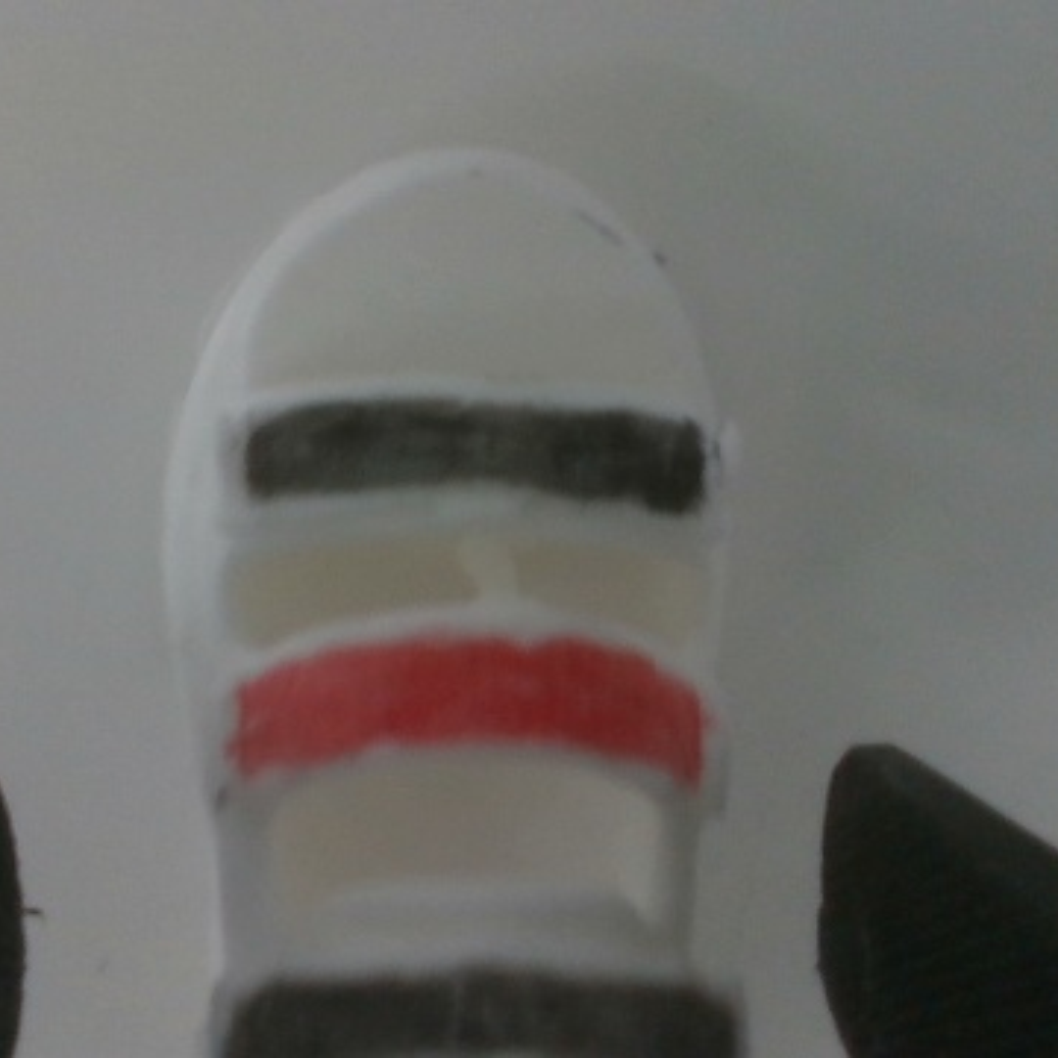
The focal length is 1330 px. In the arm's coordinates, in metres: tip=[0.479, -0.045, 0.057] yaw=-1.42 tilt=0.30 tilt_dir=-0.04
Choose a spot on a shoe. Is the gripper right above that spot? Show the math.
Shoe: at (462, 706)
Where the gripper would land: (447, 855)
Gap right in the picture ≈ 0.001 m
Gap up in the picture ≈ 0.017 m
Picture right, in the arm's axes = (cos(yaw), sin(yaw)) = (cos(-1.42), sin(-1.42)) = (0.150, -0.989)
Picture up, in the arm's axes = (-sin(yaw), cos(yaw)) = (0.989, 0.150)
Move = gap right · picture right + gap up · picture up = 0.001 · (0.150, -0.989) + 0.017 · (0.989, 0.150) = (0.017, 0.002) m
New position = tip + move = (0.479, -0.045) + (0.017, 0.002) = (0.496, -0.043) m
Distance to move = √(0.017² + 0.002²) = 0.017 m
Lined up (within 0.02 m)? 0.017 < 0.02, so yes
